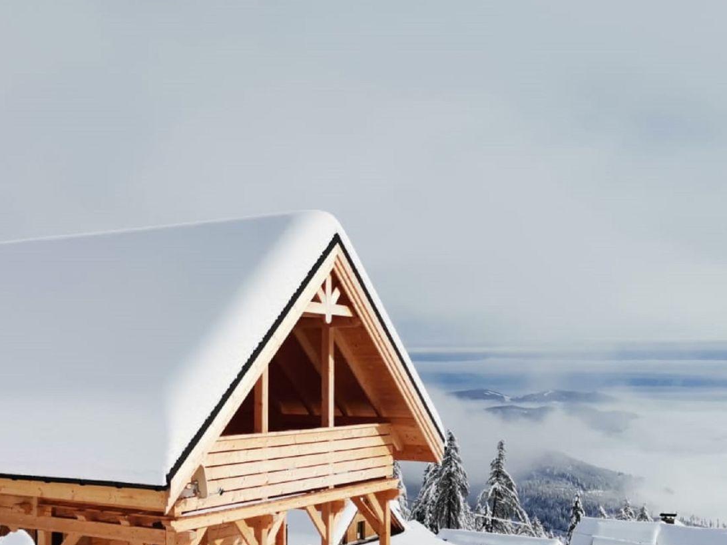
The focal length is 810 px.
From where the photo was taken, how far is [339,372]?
16.7 meters

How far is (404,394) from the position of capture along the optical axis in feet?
51.3

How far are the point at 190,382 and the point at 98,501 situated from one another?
199 centimetres

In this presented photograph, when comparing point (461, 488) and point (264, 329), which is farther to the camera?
point (461, 488)

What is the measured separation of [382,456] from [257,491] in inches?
173

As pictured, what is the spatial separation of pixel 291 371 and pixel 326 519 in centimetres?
375

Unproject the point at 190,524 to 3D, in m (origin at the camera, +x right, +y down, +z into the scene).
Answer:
(-2.32, 3.39, 10.43)

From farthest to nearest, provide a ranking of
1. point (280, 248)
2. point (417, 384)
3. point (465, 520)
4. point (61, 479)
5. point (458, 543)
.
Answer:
1. point (465, 520)
2. point (458, 543)
3. point (417, 384)
4. point (280, 248)
5. point (61, 479)

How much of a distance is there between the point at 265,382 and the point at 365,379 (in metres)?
4.06

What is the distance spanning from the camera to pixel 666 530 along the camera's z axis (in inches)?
2132

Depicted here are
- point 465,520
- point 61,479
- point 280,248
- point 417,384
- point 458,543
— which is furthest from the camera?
point 465,520

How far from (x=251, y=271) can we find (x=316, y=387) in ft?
17.0

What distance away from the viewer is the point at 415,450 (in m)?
16.7

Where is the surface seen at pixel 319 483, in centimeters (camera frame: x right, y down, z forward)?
(-76, 369, 1386)

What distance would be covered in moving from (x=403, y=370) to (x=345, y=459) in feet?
6.74

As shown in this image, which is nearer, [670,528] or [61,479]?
[61,479]

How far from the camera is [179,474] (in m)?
9.79

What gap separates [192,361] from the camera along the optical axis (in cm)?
1085

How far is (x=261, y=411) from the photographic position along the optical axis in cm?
1242

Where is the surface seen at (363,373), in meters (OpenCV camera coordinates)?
(-0.01, 2.01, 15.92)

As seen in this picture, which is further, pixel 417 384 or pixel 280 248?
pixel 417 384

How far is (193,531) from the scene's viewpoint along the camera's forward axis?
35.6 ft

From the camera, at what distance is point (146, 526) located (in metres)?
10.6
